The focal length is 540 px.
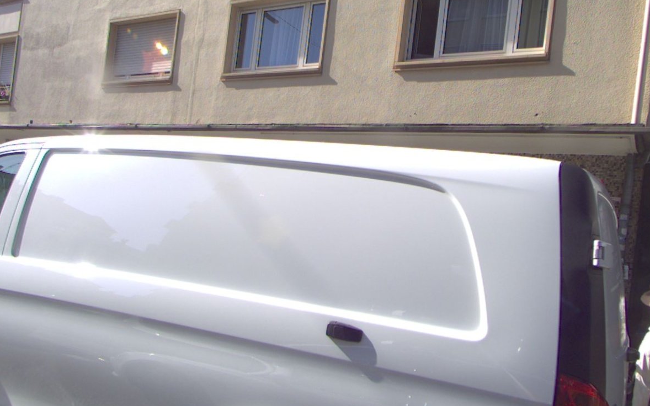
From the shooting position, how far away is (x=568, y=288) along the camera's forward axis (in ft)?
4.93

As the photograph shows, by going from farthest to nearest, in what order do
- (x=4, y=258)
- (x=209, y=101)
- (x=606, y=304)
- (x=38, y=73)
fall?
(x=38, y=73) > (x=209, y=101) > (x=4, y=258) > (x=606, y=304)

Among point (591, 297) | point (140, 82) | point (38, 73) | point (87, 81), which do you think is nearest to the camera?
point (591, 297)

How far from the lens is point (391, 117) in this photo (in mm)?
8613

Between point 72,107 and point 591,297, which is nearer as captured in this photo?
point 591,297

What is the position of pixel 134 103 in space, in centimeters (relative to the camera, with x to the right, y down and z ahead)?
(-412, -205, 1202)

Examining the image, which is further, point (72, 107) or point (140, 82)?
point (72, 107)

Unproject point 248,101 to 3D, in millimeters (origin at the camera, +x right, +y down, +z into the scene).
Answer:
(-1437, -1791, 10277)

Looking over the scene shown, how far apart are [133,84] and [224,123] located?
9.62 feet

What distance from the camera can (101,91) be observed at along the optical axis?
12676 millimetres

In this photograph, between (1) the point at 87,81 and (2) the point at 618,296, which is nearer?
(2) the point at 618,296

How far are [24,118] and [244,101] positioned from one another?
24.2 feet

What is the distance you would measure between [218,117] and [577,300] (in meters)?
9.72

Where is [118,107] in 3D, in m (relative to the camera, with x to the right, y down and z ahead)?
(-4.56, -2.00, 12.29)

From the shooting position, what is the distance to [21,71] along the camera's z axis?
1460 centimetres

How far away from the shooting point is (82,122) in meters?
13.0

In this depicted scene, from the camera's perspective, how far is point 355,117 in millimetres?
8974

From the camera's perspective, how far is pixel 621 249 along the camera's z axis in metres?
1.47

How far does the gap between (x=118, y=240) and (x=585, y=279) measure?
1.90 m

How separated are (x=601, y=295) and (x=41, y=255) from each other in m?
2.45

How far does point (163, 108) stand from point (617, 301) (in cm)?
1111

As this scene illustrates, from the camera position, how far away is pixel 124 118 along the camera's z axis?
39.8 ft

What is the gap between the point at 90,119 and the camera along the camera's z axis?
12793 millimetres
